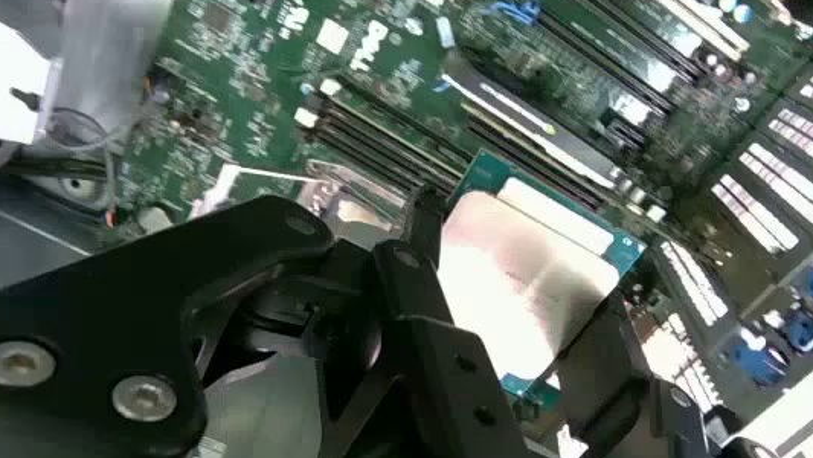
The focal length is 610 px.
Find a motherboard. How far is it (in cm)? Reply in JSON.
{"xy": [609, 72], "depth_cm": 27.5}
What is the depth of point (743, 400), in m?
0.25
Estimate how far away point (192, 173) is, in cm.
30.4
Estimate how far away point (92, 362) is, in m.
0.07
